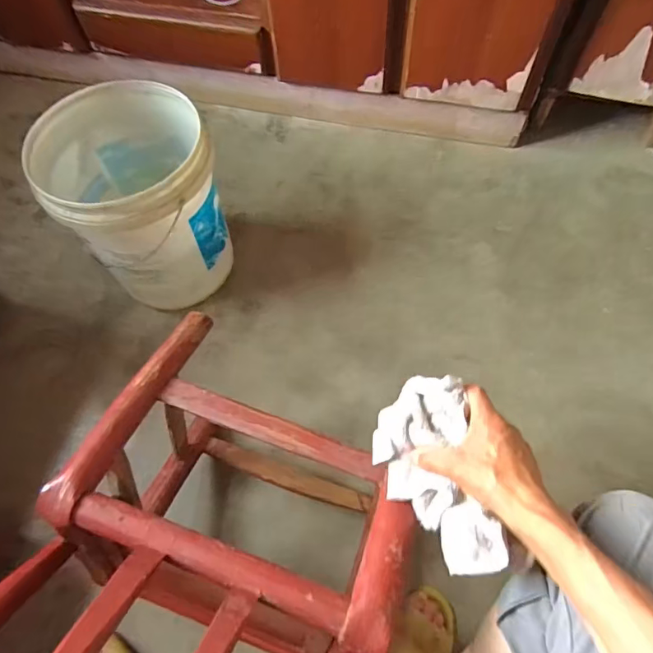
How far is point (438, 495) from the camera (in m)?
0.448
